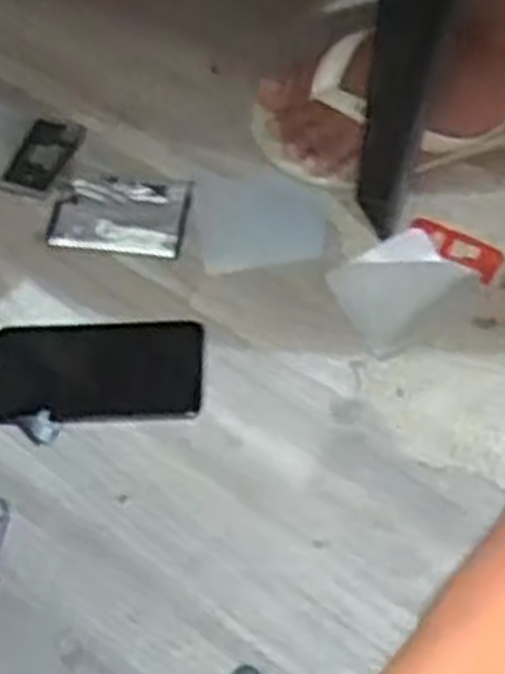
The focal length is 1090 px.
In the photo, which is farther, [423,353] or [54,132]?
[54,132]

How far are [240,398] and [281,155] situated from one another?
0.18 metres

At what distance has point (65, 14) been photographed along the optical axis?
0.90m

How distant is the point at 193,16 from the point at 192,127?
0.14 m

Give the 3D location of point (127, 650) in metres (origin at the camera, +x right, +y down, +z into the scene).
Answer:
(-0.069, 0.170, 0.622)

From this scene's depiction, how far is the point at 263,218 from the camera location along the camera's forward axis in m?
0.75

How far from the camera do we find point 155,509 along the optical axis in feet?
2.17

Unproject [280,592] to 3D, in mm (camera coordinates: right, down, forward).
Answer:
(15, 141, 630)

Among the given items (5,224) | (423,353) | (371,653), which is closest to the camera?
(371,653)

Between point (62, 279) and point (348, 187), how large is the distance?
20.7 centimetres

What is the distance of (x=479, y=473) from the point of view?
653 millimetres

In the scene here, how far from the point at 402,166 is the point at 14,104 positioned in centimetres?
30.8

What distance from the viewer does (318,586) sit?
2.065ft

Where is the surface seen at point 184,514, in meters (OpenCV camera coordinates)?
(-0.040, 0.103, 0.659)

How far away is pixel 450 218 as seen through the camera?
2.412ft

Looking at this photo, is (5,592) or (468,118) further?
(468,118)

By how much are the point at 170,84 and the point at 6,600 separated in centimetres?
39.8

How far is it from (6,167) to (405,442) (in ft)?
1.17

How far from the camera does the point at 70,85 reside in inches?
32.93

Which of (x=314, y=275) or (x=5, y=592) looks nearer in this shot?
(x=5, y=592)

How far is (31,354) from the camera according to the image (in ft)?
2.39

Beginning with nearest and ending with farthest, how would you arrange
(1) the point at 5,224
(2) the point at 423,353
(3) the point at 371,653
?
(3) the point at 371,653 < (2) the point at 423,353 < (1) the point at 5,224

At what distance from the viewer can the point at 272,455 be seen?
672 millimetres
